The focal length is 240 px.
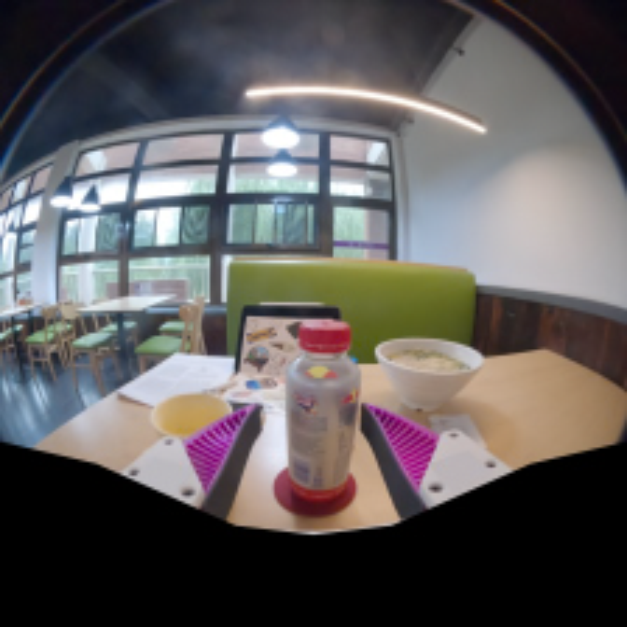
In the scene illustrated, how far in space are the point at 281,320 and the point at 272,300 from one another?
0.544 metres

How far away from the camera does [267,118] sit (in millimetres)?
2343

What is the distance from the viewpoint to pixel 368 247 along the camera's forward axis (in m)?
2.952

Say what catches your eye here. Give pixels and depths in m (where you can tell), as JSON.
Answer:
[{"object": "yellow cup", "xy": [191, 415], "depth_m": 0.247}, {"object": "pale table", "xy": [533, 407]}, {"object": "bottle", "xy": [323, 415], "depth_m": 0.153}, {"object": "tablet", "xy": [278, 342], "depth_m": 0.570}, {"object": "red coaster", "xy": [314, 508], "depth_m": 0.184}, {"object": "green bench", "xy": [359, 292], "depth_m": 1.109}]

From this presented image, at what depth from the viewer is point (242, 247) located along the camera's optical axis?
2807 millimetres

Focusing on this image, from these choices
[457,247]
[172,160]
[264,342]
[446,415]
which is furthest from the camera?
[172,160]

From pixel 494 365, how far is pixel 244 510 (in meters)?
0.690

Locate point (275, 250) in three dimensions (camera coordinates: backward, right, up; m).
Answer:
(-2.872, -0.476, 0.745)

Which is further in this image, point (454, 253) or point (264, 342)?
point (454, 253)

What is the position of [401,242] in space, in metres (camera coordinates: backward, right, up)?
(-2.776, 1.057, 0.855)

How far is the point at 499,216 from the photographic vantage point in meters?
1.063

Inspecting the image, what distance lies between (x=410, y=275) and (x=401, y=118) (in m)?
2.554

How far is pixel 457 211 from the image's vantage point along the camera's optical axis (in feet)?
5.098

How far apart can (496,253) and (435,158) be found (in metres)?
1.209

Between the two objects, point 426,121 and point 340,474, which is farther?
point 426,121

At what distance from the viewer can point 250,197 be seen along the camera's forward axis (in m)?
2.712

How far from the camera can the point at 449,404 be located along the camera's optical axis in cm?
38.3

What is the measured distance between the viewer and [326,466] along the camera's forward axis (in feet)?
0.544
